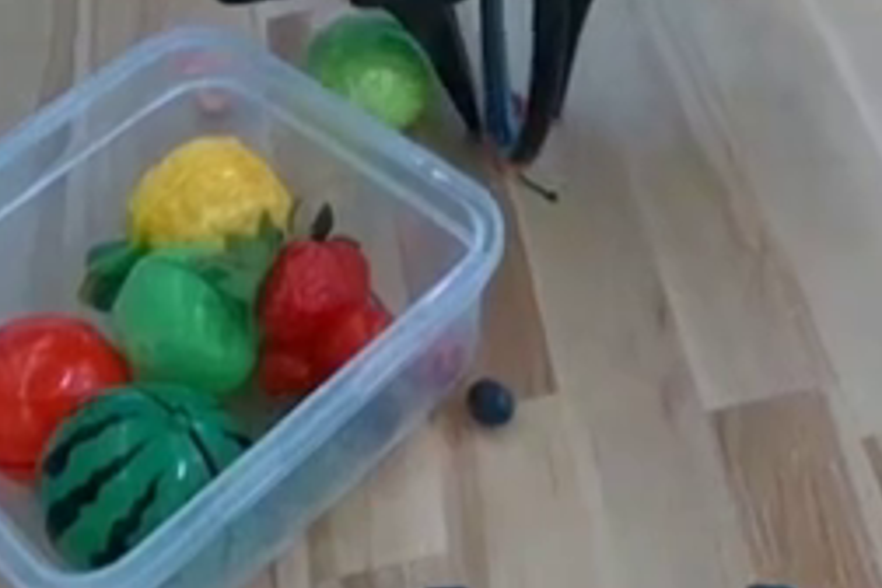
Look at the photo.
Which way across the photo must the red tomato-like ball at (43, 362) be dragged so that it reaches the green fruit at (369, 68)? Select right or left.
A: right B: left

A

Across the image, toward the yellow fruit at (204, 197), which way does the red tomato-like ball at (43, 362) need to go? Left or right?
A: right B: left

A

Determine if the yellow fruit at (204, 197) sits right or left of the tiny dark ball at (484, 397) in the picture.
A: right B: left

B

